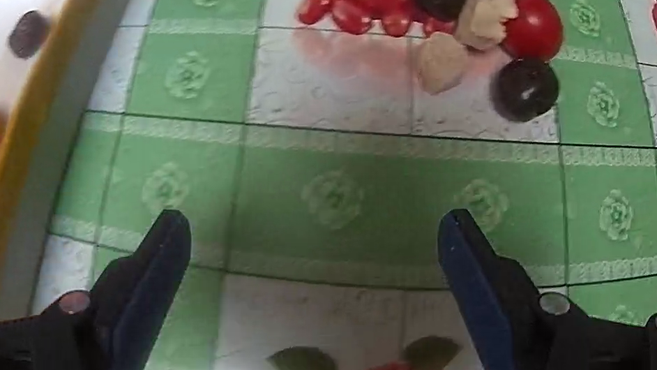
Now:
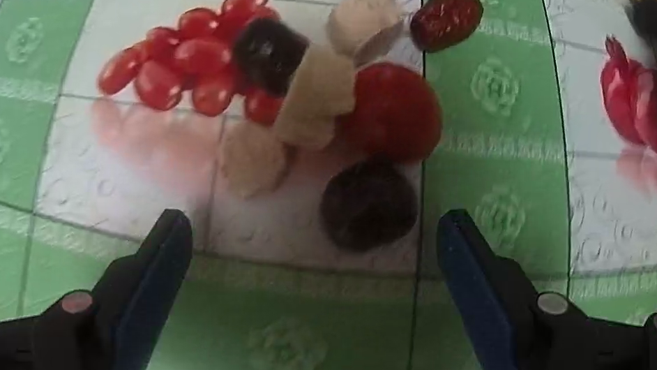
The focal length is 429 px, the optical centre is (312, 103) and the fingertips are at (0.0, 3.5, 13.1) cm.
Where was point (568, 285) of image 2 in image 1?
[654, 154]
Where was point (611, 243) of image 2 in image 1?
out of view
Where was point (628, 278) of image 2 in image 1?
out of view
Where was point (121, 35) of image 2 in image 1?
out of view
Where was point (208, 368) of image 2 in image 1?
[428, 228]
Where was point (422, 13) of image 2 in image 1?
out of view
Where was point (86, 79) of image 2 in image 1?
[284, 15]
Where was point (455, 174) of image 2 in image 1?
[571, 73]
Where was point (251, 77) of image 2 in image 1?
[427, 8]
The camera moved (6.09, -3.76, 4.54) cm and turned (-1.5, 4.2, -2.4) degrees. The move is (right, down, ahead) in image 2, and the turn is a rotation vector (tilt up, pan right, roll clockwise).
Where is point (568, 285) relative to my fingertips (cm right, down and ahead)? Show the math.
In image 1: (654, 154)
Lens distortion: too large to triangulate
Estimated depth ~ 12.2 cm
Right of the camera ~ 9.0 cm
Down from the camera ~ 6.5 cm
From the fingertips = (right, down, depth) - fingertips = (9.0, 6.5, 12.2) - (0.0, 3.5, 13.1) = (9.0, 3.0, -0.9) cm
Would the fingertips close on that exact spot? no
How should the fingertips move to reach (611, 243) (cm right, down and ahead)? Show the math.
In image 1: out of view, so can't triangulate
Estimated depth ~ 12.8 cm
Right of the camera ~ 11.4 cm
Down from the camera ~ 5.4 cm
From the fingertips = (right, down, depth) - fingertips = (11.4, 5.4, 12.8) - (0.0, 3.5, 13.1) = (11.4, 1.9, -0.3) cm
Would the fingertips close on that exact spot? no
